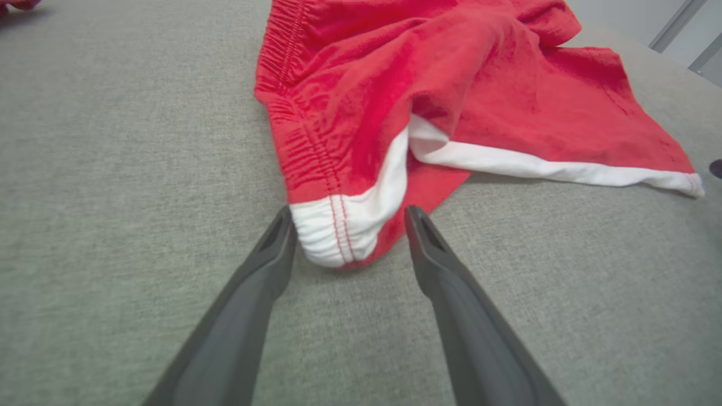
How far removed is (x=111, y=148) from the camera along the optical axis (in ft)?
0.398

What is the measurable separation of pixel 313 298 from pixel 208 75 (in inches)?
5.71

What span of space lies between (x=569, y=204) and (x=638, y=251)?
0.042 m

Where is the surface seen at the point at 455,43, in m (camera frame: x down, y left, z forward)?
(-0.065, -0.041, 0.115)

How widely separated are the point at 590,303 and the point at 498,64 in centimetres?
13.6

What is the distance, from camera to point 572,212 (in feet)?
0.474

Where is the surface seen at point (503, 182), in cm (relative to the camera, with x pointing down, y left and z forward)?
(-0.8, -7.8, 14.8)

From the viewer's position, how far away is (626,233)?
0.143 meters

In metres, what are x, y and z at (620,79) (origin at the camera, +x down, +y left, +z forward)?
(-0.101, -0.222, 0.222)

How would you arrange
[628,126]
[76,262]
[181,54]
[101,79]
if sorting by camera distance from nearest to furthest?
[76,262] < [101,79] < [181,54] < [628,126]

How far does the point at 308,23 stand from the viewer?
0.153m

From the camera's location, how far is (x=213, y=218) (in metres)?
0.110

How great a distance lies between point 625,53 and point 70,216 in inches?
21.75

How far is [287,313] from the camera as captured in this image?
0.097 m

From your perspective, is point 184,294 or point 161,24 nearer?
point 184,294

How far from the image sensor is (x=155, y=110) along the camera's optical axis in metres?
0.138

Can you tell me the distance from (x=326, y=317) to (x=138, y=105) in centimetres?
14.3

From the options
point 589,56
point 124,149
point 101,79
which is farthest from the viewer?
point 589,56

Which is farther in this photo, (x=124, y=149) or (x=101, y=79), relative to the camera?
(x=101, y=79)

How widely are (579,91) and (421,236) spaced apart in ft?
0.750

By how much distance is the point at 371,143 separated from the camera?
98 millimetres

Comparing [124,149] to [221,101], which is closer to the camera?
[124,149]

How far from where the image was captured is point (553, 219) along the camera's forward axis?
0.139m
